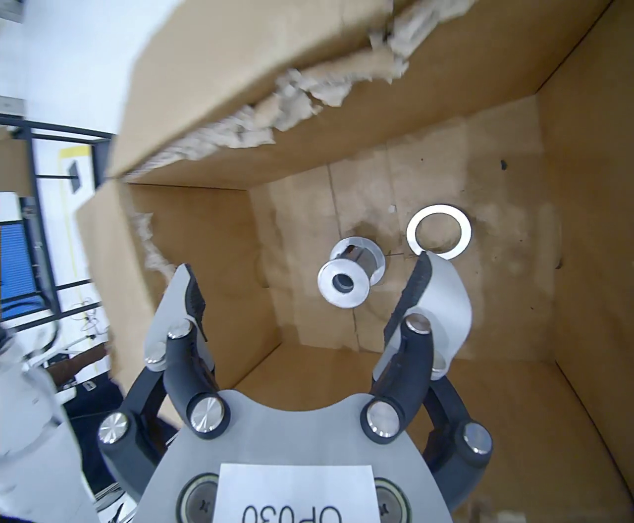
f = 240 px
Question: What's the depth of the surface at (97, 123) in this frame (meters)? A rough figure will do. Tell me briefly.
Answer: Around 1.7 m.

Question: Can you tell if the surface at (149, 17) is closer to the camera than the surface at (74, 105)?
Answer: yes

Question: is the surface at (68, 48) nearer to camera compared to the surface at (104, 52)
Answer: no

Question: Straight-line distance, the surface at (97, 123) to the surface at (68, 48) (meters)? A rough figure will do. Tell me briefly.
Answer: It comes to 0.9 m.

Question: camera to the surface at (104, 10) distance pls
[meters] A rough figure will do. Tell me briefly.
Answer: I'd estimate 1.5 m.

Question: What depth would a depth sensor at the camera report for the surface at (79, 65) (meters)? A rough figure will do. Tell me briefly.
Answer: 1.7 m.

